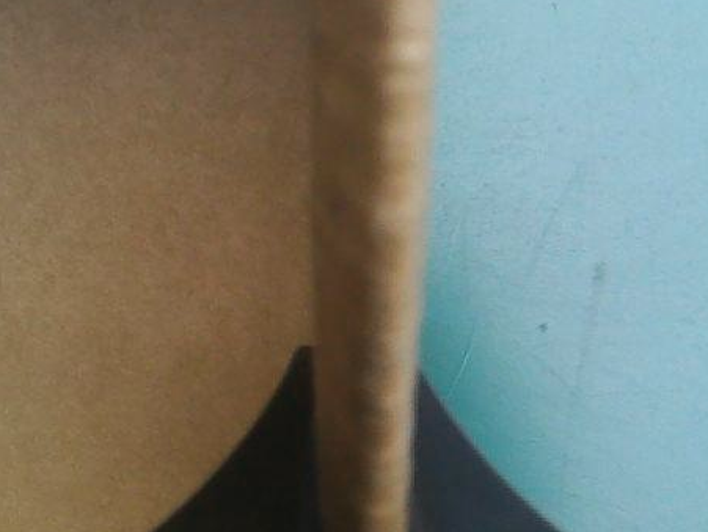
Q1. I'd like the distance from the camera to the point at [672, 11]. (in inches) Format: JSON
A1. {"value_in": 15.7}

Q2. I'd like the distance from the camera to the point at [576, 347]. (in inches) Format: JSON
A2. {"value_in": 15.0}

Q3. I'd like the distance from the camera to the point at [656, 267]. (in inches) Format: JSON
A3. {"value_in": 15.0}

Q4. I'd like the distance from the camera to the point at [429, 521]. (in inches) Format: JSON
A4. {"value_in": 3.0}

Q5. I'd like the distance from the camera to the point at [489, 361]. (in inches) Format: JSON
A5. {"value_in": 15.2}

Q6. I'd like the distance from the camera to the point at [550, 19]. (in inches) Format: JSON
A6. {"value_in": 16.1}

